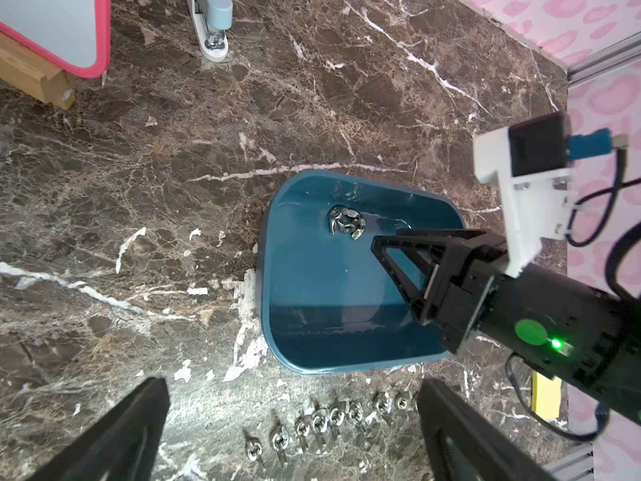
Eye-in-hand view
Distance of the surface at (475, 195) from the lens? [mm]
about 446 millimeters
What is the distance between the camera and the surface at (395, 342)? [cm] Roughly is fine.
about 31 centimeters
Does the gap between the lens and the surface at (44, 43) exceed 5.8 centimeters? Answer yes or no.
yes
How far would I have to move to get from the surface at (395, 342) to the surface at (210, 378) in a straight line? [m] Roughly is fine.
about 0.20 meters
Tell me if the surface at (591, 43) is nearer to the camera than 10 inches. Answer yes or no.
no
